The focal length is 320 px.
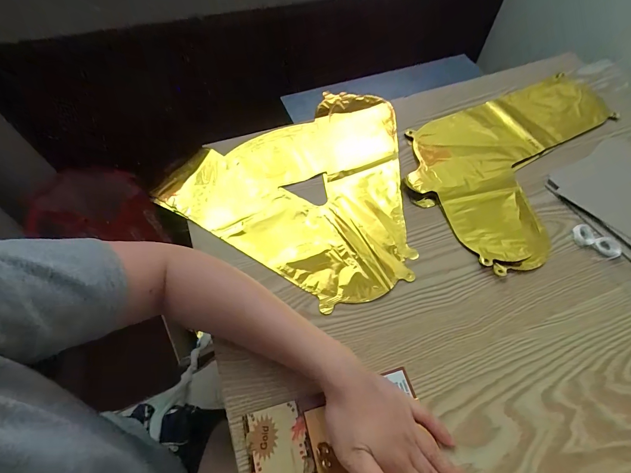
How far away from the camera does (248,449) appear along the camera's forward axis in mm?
281

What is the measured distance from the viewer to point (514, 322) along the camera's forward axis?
351 mm

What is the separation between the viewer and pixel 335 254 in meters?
0.39

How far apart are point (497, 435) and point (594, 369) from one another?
0.429 feet

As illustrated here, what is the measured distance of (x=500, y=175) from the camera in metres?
0.46

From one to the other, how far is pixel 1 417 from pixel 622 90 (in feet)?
3.02

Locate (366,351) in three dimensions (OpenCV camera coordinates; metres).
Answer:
(0.053, 0.120, 0.331)

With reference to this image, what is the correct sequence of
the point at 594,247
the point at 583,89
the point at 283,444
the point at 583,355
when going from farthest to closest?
the point at 583,89, the point at 594,247, the point at 583,355, the point at 283,444

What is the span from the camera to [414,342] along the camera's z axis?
1.104ft

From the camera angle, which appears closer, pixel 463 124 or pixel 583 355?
pixel 583 355

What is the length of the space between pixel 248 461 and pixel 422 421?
0.16 m

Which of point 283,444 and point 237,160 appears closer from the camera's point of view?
point 283,444

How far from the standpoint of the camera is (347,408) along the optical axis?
248 mm

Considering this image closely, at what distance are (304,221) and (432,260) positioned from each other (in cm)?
16.7

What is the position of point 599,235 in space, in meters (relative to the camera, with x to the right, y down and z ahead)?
(0.366, -0.001, 0.410)

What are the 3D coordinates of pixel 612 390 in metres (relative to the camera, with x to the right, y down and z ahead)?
(0.296, 0.153, 0.316)

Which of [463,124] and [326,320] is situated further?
[463,124]

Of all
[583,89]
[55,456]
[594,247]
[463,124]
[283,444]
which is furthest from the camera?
[583,89]

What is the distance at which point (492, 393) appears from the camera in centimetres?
31.2

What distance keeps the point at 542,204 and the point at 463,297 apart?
20.1 cm

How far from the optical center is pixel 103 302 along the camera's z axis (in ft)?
0.81

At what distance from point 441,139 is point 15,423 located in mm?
545

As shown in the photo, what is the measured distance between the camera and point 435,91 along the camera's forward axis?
1.832 ft
